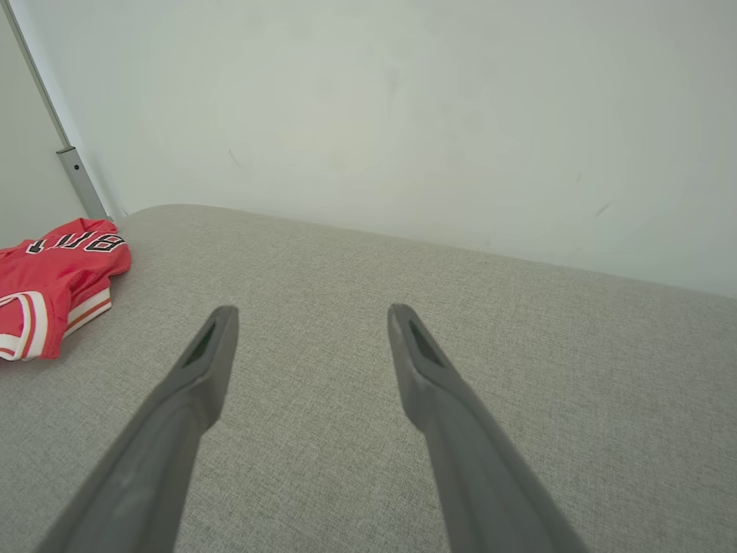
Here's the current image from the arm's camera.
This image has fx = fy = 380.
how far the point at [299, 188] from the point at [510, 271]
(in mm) 384 millimeters.
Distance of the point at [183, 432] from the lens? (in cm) 6.8 centimeters.
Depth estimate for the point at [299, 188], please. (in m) 0.611 meters.
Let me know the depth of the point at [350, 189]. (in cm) 57.2 centimeters.
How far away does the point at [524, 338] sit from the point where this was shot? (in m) 0.267 meters.
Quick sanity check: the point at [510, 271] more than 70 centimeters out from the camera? No.
